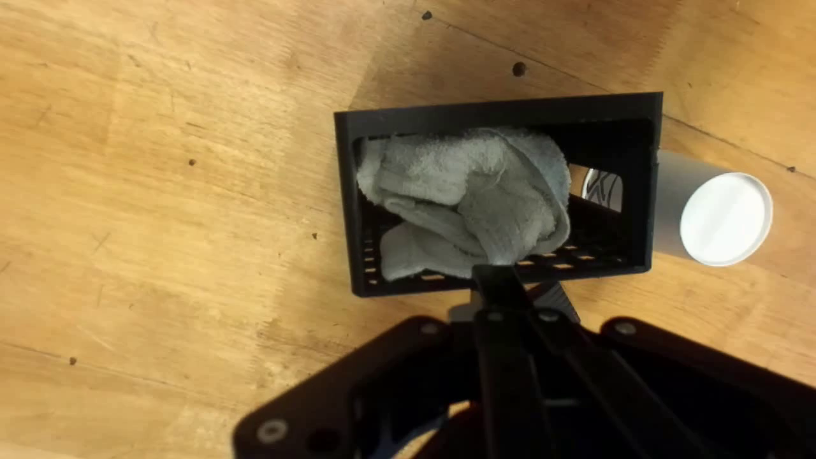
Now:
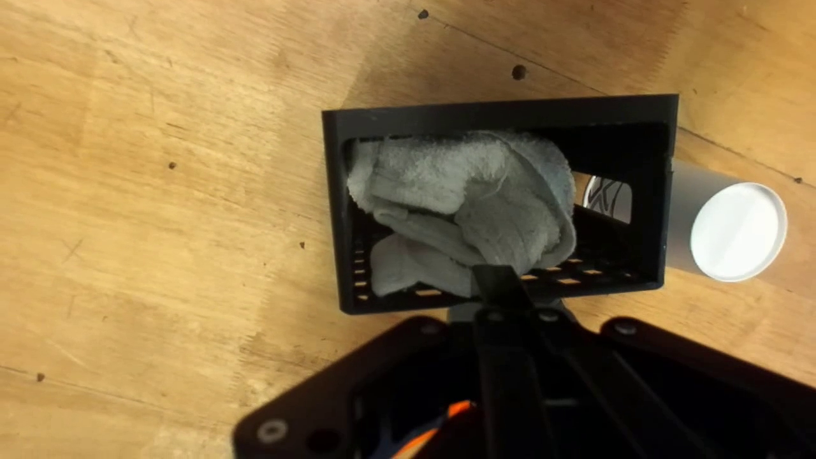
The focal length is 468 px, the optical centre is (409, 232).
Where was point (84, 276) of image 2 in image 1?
[112, 266]
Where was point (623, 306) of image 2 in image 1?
[621, 292]
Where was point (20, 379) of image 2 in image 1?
[54, 363]
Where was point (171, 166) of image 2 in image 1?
[191, 162]
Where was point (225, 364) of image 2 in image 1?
[243, 349]
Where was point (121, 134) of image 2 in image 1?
[144, 133]
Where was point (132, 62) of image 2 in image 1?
[154, 66]
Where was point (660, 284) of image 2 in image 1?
[648, 268]
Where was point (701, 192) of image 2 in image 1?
[690, 182]
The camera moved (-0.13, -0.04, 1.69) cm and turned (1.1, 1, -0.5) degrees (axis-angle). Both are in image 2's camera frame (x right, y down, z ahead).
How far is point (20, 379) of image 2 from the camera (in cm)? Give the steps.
In image 1: (54, 363)
Lens distortion: small
With the camera's turn undone = (54, 363) rotated by (-1.1, -1, 0.5) degrees = (38, 371)
Parallax in x = 38 - 20 = 18 px
Pixels from centre = 38 - 409 = -371 px
Depth = (focal length × move right - pixels from centre × move ahead) / parallax = (468 × (-0.13) - (-371) × 1.69) / 18 = (-60.84 - (-626.99)) / 18 = 566.15 / 18 = 31.5 cm
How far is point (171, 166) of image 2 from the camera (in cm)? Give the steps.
In image 1: (191, 162)
Lens distortion: small
With the camera's turn undone = (191, 162) rotated by (-1.1, -1, 0.5) degrees = (182, 169)
Parallax in x = 182 - 171 = 11 px
Pixels from centre = 182 - 409 = -227 px
Depth = (focal length × move right - pixels from centre × move ahead) / parallax = (468 × (-0.13) - (-227) × 1.69) / 11 = (-60.84 - (-383.63)) / 11 = 322.79 / 11 = 29.3 cm
